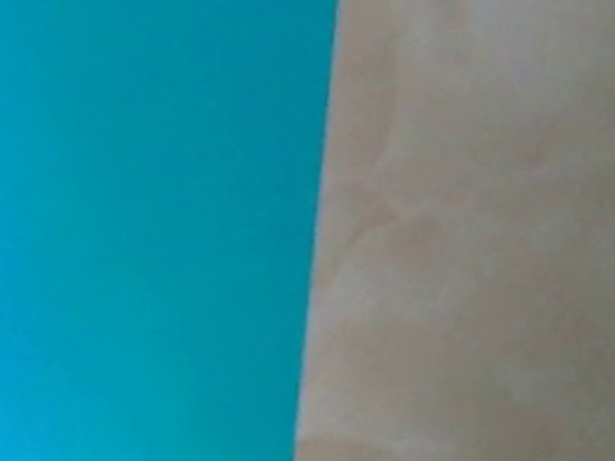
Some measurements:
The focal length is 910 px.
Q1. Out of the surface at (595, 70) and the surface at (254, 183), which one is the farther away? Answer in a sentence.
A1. Of the surface at (595, 70) and the surface at (254, 183), the one farther from the camera is the surface at (254, 183).

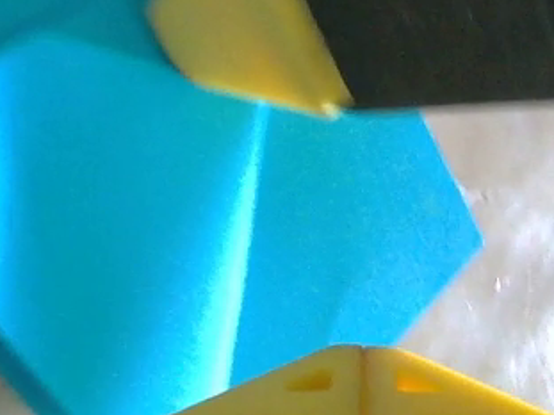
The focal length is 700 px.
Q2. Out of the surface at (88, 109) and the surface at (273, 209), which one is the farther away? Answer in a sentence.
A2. Of the surface at (88, 109) and the surface at (273, 209), the one farther from the camera is the surface at (273, 209).

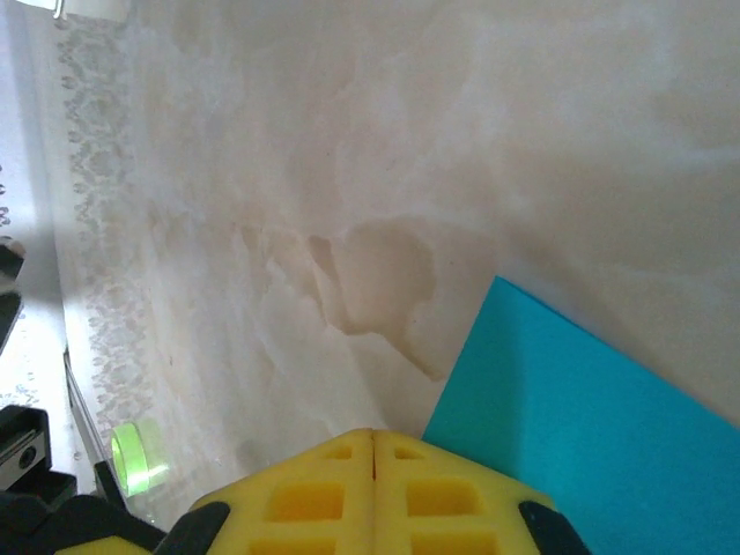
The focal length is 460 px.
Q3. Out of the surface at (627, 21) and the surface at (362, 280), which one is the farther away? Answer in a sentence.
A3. Of the surface at (627, 21) and the surface at (362, 280), the one farther from the camera is the surface at (362, 280).

